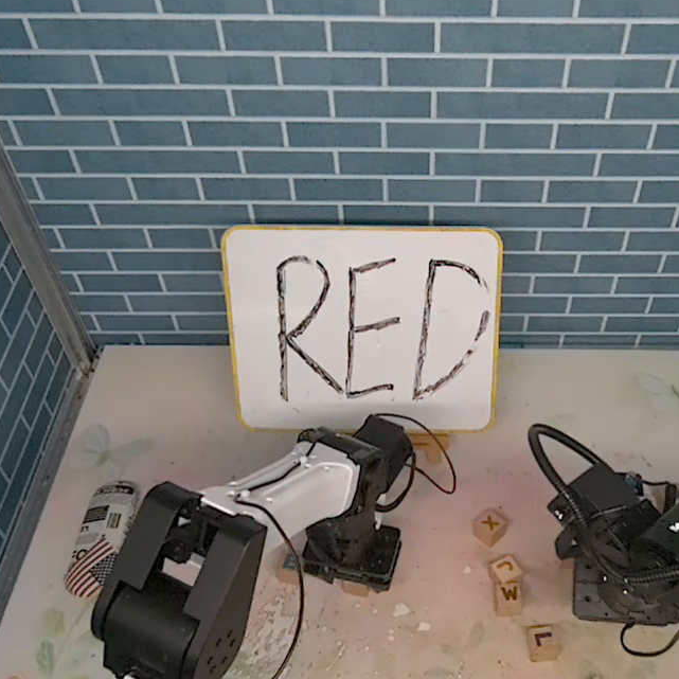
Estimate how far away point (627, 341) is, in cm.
127.9
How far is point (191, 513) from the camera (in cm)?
57.8
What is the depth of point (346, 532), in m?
0.82
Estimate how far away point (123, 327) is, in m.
1.23
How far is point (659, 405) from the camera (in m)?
1.18
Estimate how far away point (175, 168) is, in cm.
102.9
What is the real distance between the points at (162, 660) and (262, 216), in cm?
70.7
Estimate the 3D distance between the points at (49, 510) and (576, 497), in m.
0.75
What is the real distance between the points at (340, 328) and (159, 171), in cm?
32.0
